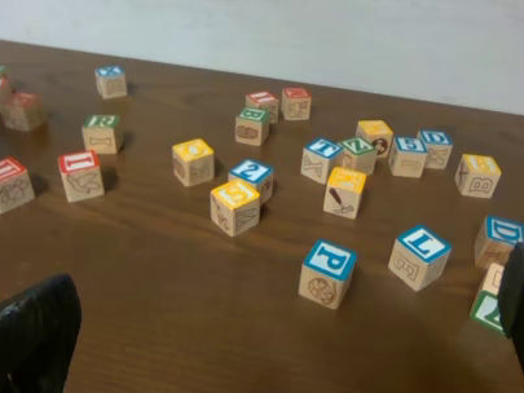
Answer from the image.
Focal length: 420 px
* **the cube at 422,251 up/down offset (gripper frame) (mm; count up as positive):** -115
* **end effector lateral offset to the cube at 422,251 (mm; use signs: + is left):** -96
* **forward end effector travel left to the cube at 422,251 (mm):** 176
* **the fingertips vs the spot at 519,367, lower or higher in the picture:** higher
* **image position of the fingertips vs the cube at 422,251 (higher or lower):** lower
